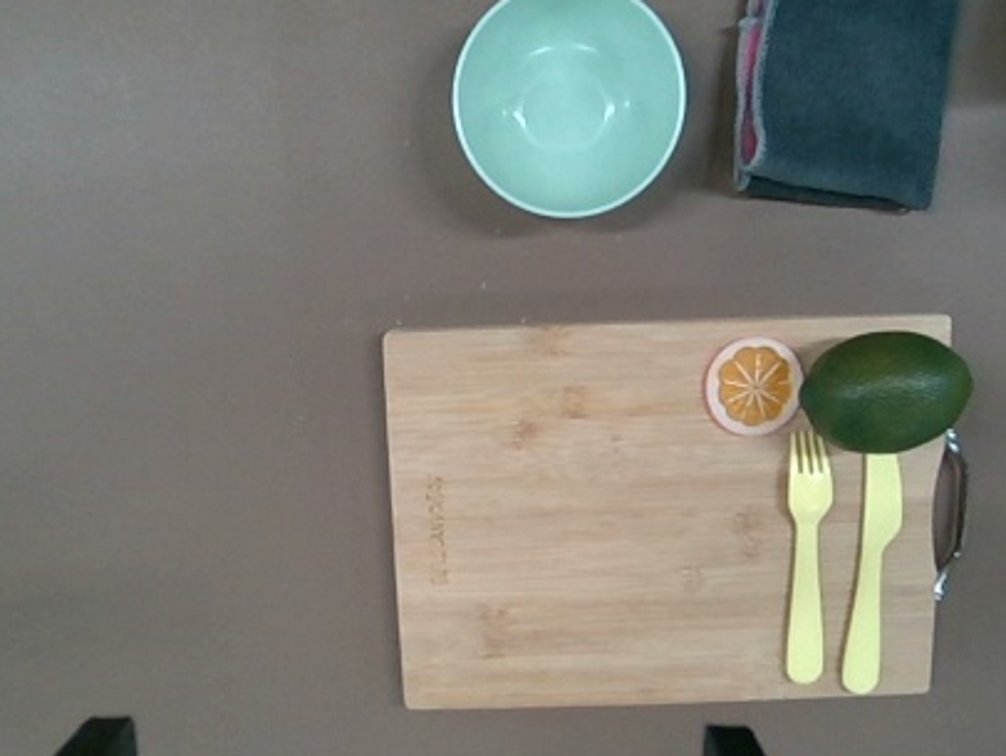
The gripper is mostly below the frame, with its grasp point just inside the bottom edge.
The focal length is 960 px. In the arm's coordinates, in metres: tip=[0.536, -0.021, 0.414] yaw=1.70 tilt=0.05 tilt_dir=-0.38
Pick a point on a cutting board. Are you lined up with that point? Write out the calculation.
Cutting board: at (610, 521)
Spot straight below the gripper: (484, 389)
Gap right in the image ≈ 0.075 m
Gap up in the image ≈ -0.080 m
Image right, in the arm's axes = (cos(yaw), sin(yaw)) = (cos(1.70), sin(1.70)) = (-0.129, 0.992)
Image up, in the arm's axes = (-sin(yaw), cos(yaw)) = (-0.992, -0.129)
Move = gap right * image right + gap up * image up = 0.075 * (-0.129, 0.992) + (-0.080) * (-0.992, -0.129) = (0.070, 0.085) m
New position = tip + move = (0.536, -0.021) + (0.070, 0.085) = (0.606, 0.064) m
Length of the move = sqrt(0.070^2 + 0.085^2) = 0.110 m
Lined up (within 0.02 m)? 0.110 >= 0.02, so no
